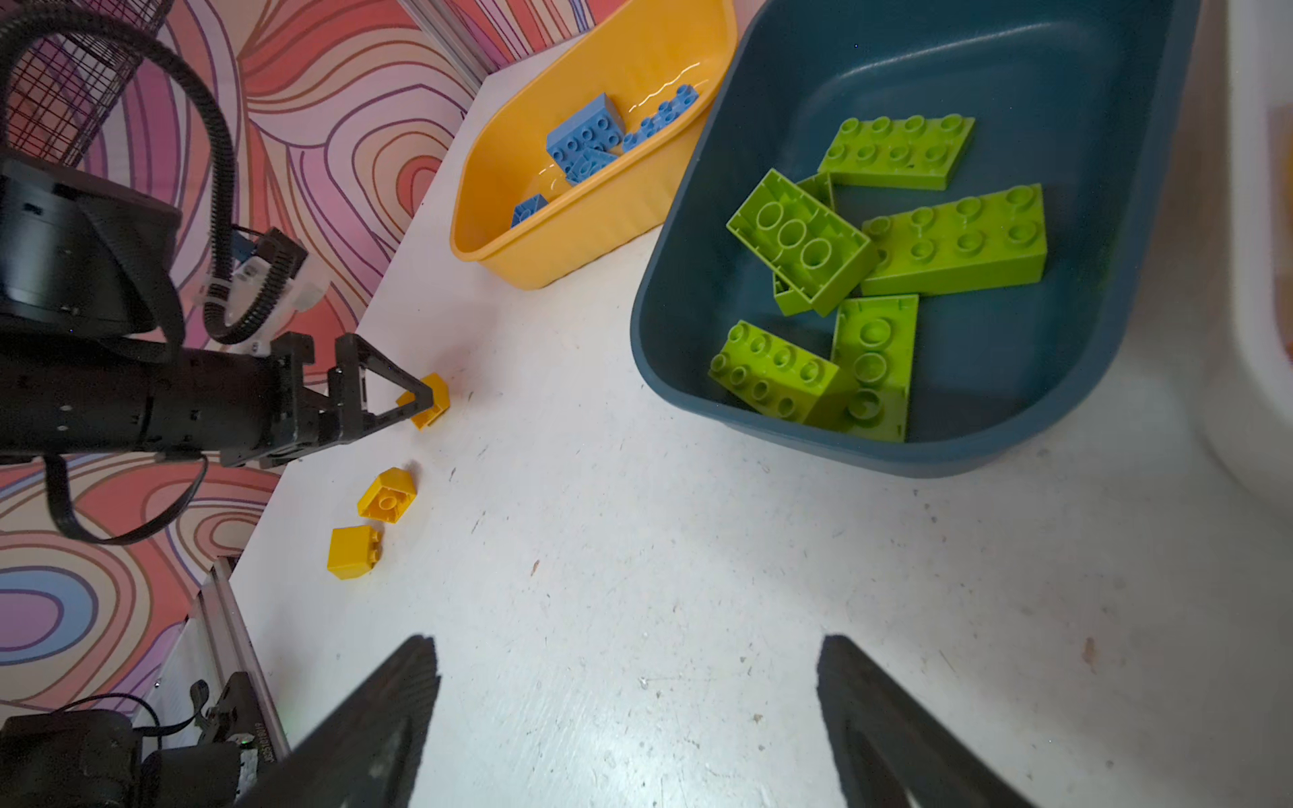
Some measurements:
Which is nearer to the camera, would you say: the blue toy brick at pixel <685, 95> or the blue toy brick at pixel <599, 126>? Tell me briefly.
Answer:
The blue toy brick at pixel <685, 95>.
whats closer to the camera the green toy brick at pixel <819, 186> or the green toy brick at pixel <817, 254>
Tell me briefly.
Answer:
the green toy brick at pixel <817, 254>
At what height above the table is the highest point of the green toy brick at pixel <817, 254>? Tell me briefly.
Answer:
It reaches 4.9cm.
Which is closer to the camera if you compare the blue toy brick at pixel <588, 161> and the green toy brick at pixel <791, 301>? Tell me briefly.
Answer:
Pretty sure it's the green toy brick.
